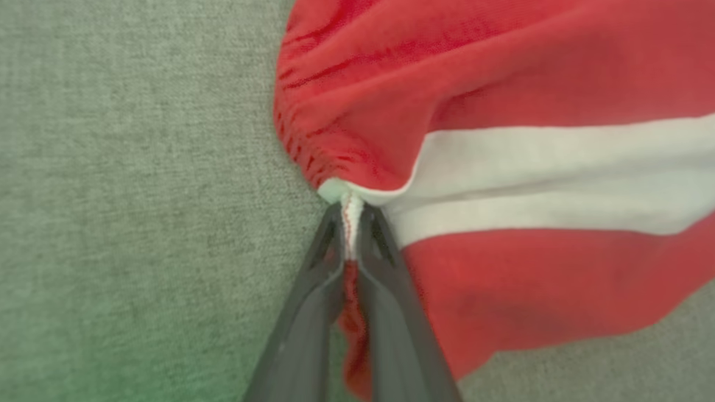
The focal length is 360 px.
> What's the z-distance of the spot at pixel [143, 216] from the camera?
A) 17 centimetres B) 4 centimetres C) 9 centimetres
C)
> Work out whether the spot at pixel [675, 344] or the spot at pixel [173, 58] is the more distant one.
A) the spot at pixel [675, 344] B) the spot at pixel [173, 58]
A)
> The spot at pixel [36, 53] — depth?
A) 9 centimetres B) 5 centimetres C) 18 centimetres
A)
